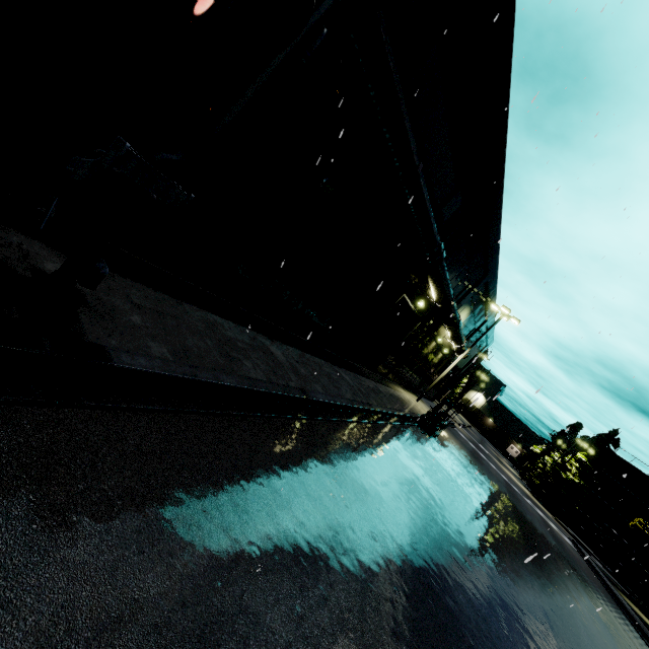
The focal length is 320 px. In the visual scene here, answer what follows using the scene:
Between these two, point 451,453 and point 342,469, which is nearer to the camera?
point 342,469

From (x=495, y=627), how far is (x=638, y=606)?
35713 millimetres

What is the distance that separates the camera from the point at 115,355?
3723 millimetres

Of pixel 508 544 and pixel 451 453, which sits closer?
pixel 508 544

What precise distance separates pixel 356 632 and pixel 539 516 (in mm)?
35523

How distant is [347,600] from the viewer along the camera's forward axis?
380cm

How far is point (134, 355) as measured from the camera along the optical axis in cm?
398

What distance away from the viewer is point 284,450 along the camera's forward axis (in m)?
5.44

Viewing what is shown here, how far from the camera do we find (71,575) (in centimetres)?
215

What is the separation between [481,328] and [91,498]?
3404 centimetres

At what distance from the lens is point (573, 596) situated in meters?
13.1

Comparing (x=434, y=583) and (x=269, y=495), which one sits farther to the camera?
(x=434, y=583)

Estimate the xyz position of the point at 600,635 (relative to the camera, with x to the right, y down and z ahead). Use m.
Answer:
(9.72, 10.93, 11.41)

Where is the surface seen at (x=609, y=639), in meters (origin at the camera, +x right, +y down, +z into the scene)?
(10.51, 11.59, 11.95)

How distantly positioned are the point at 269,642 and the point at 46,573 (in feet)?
6.06

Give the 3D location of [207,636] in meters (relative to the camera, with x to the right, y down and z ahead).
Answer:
(-0.88, 2.36, 2.45)

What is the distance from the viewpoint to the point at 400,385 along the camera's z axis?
88.1ft

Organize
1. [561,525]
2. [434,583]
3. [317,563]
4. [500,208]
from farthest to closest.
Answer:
1. [561,525]
2. [500,208]
3. [434,583]
4. [317,563]

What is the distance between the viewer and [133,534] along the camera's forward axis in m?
2.63

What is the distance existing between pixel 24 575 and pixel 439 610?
5594 mm

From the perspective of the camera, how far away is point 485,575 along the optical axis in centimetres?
773

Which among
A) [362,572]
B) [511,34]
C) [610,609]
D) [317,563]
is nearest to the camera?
[317,563]

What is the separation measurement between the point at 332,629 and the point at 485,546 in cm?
858
